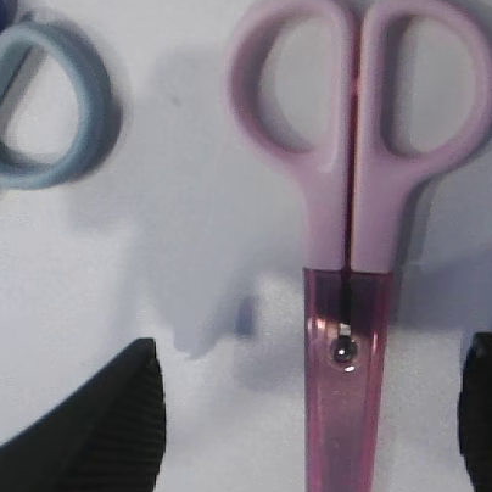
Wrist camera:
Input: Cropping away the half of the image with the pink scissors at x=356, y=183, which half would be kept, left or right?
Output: Left
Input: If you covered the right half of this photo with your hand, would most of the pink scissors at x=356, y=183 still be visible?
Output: No
